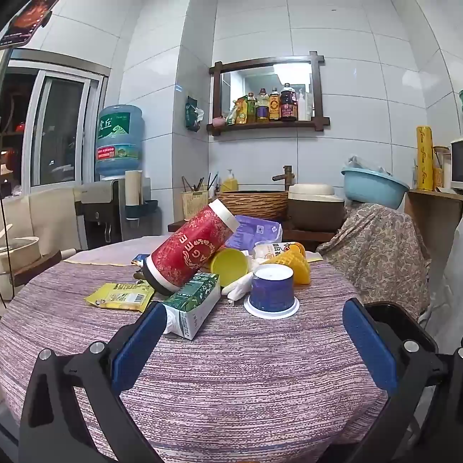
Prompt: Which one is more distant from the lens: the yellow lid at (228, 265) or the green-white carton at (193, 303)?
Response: the yellow lid

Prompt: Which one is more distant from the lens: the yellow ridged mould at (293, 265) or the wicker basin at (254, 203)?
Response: the wicker basin

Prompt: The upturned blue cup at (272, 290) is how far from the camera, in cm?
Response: approx. 31 centimeters

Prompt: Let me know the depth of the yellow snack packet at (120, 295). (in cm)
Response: approx. 33 centimeters

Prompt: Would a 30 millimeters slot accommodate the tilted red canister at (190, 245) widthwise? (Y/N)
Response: N

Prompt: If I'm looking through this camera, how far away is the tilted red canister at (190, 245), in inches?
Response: approx. 13 inches

